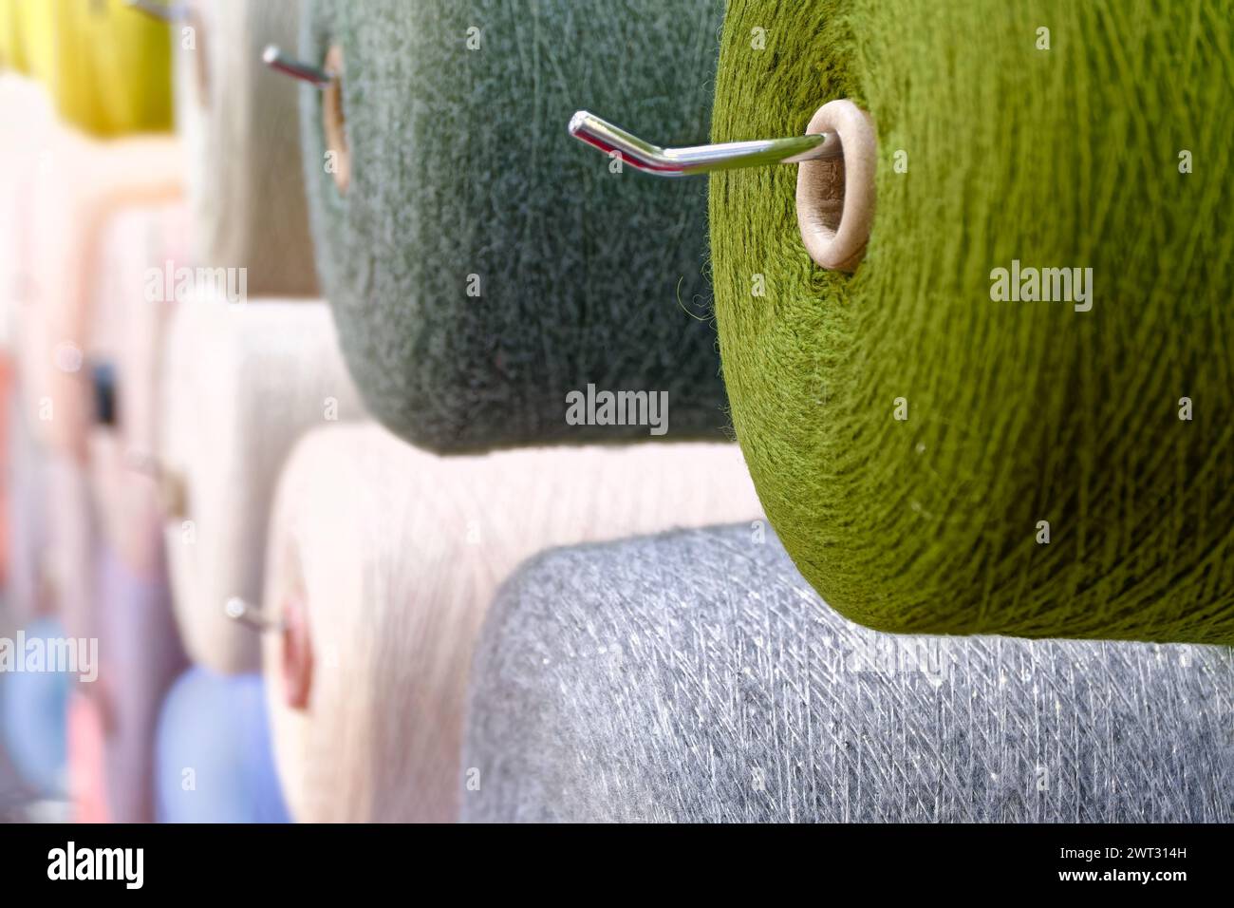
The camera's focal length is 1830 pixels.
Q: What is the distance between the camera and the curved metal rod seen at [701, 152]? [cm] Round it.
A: Looks like 33 cm.
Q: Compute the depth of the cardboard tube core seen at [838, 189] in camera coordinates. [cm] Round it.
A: Roughly 33 cm.
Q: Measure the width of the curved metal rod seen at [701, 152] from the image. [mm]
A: Close to 5 mm.
